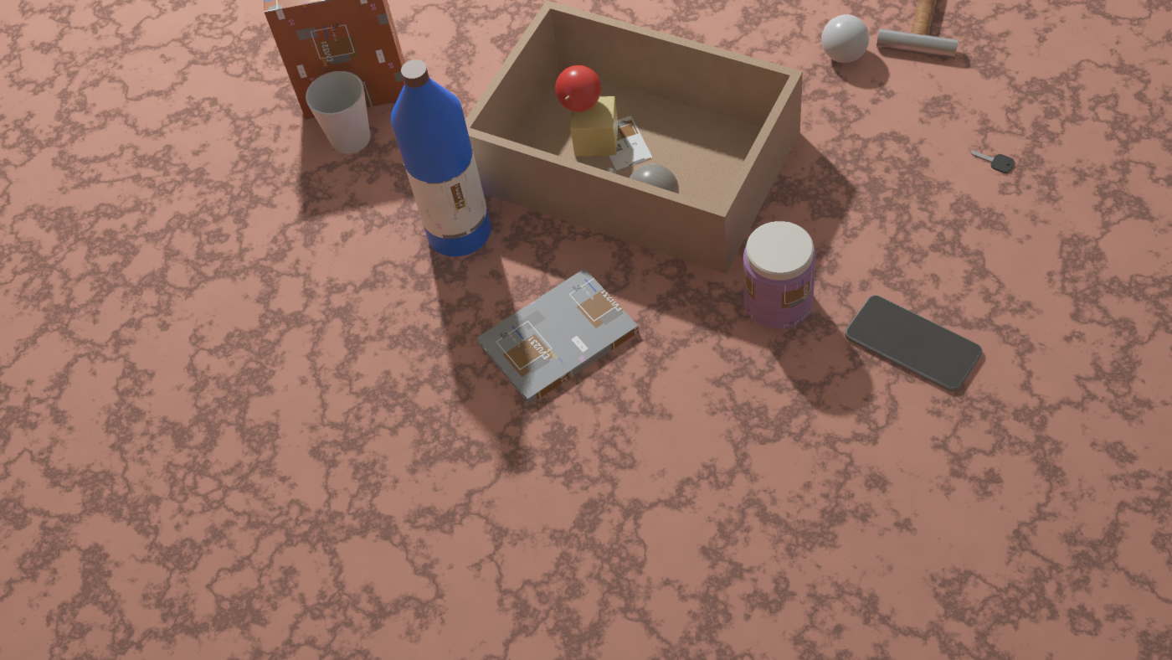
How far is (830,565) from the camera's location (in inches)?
62.88

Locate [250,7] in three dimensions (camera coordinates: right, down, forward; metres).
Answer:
(-0.522, -0.502, 2.200)

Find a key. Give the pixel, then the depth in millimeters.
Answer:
(997, 162), 1887 millimeters

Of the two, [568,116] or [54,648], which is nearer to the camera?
[54,648]

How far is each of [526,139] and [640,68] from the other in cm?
18.8

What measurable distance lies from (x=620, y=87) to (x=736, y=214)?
34.9 centimetres

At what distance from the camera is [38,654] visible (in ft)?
5.350

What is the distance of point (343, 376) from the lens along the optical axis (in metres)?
1.802

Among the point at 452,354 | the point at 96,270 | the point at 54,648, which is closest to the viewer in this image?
the point at 54,648

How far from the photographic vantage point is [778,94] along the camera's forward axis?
6.203ft

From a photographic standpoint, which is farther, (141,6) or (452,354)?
(141,6)

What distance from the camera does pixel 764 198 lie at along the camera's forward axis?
1891 mm

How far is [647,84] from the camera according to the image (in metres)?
1.999

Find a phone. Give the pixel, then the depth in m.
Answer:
(913, 342), 1.738 m

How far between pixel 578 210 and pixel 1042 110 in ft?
2.141

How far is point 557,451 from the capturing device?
5.619 ft

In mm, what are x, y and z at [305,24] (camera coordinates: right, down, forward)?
(-378, -412, 1909)

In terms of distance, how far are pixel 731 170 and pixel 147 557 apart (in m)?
0.902

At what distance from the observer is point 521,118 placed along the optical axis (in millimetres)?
1995
